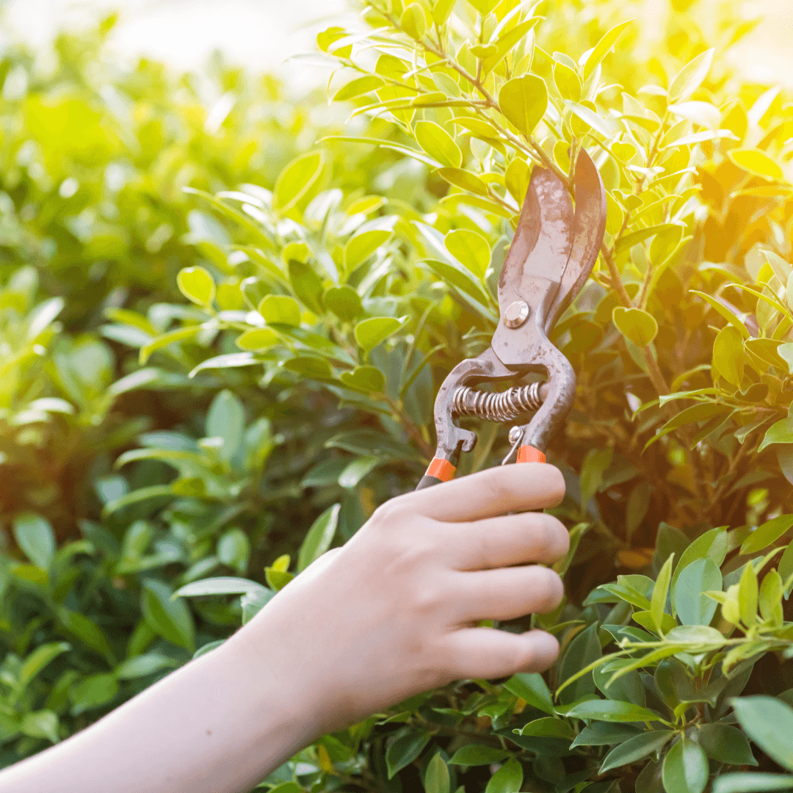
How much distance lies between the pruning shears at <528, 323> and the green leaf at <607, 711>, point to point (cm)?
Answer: 13.5 centimeters.
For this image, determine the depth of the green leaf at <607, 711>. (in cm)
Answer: 34.9 centimeters.
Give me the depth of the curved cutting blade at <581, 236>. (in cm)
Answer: 36.5 centimeters.
